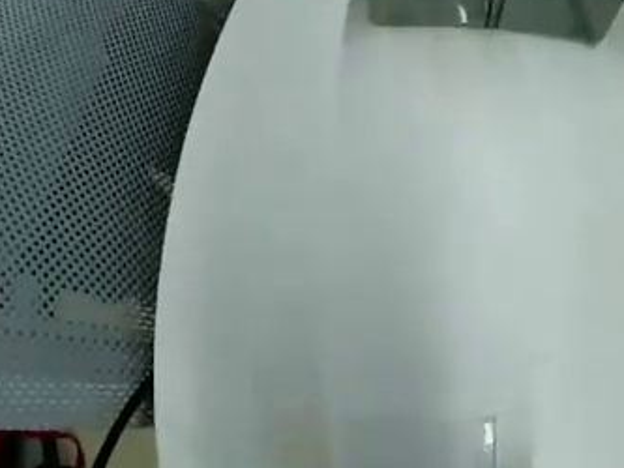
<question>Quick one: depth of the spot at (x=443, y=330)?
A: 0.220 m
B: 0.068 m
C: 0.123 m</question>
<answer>C</answer>
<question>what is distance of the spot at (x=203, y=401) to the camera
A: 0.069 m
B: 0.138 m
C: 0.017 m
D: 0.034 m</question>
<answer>B</answer>
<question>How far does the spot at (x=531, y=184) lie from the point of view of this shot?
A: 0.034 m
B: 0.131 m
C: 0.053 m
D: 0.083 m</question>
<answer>B</answer>
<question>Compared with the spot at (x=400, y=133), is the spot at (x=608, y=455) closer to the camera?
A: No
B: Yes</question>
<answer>B</answer>
